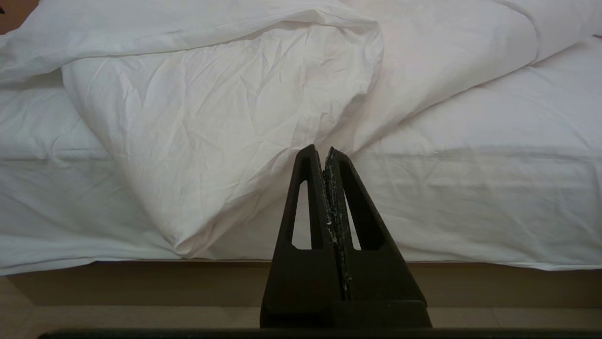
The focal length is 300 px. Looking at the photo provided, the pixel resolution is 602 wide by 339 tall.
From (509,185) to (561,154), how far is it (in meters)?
0.082

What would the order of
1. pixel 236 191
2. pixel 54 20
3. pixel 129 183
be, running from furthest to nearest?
pixel 54 20 → pixel 129 183 → pixel 236 191

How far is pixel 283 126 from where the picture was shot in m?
0.315

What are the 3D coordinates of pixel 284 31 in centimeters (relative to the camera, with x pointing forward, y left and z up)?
(39.9, 2.1, 18.2)

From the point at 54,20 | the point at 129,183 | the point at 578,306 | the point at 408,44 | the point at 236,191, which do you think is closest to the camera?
the point at 236,191

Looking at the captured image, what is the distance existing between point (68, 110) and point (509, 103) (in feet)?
2.245

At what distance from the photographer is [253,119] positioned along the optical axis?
0.319m

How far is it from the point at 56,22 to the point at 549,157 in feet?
2.624

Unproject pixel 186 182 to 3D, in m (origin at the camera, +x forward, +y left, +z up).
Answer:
(0.297, 0.112, -0.012)

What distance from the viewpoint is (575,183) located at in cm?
45.6

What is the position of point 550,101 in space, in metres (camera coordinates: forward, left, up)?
(0.492, -0.409, 0.113)

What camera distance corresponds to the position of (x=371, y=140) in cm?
40.9

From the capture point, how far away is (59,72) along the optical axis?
486mm

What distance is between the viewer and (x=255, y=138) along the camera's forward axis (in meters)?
0.308

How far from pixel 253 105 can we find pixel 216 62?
105mm

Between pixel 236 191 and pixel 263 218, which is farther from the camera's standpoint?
pixel 263 218

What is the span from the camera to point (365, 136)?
400 mm

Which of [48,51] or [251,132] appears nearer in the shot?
[251,132]

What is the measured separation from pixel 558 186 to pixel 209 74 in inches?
20.84

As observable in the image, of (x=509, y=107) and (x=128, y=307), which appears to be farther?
(x=128, y=307)

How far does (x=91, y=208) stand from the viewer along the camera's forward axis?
0.502 m

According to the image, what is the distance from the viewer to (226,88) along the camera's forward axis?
0.349m

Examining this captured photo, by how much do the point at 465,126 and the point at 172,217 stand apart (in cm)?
40.1
